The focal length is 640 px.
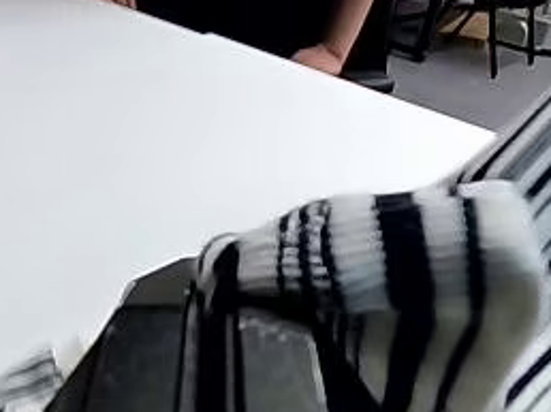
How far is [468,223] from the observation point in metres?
0.078

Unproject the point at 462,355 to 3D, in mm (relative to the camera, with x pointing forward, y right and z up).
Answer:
(77, 22, -18)

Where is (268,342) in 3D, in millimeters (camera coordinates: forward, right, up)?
(70, -1, -15)

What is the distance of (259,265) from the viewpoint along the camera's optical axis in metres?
0.079

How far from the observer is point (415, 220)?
0.079 m

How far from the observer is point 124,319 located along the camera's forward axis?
0.241 ft

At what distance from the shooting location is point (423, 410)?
3.19 inches

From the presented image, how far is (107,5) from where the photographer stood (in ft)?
3.307

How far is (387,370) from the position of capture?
0.257 feet

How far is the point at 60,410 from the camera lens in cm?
6.3

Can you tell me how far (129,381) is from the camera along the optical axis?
64 millimetres
